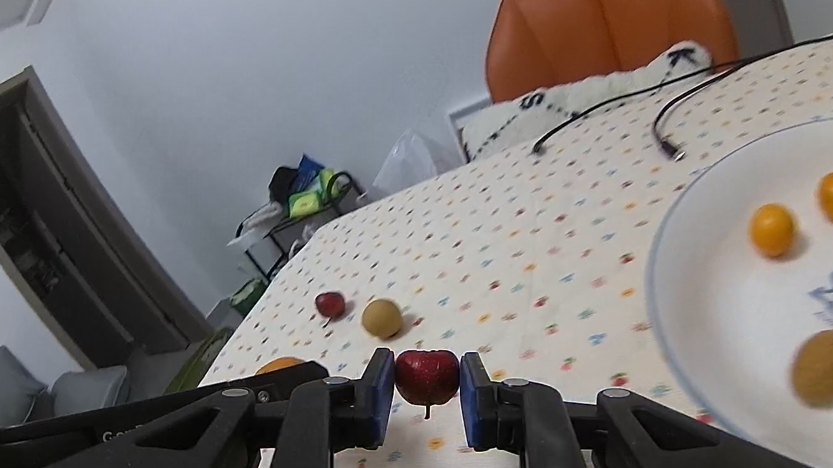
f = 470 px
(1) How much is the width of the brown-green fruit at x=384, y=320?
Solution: The brown-green fruit at x=384, y=320: about 27 millimeters.
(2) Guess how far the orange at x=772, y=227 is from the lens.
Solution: Depth: 170 millimeters.
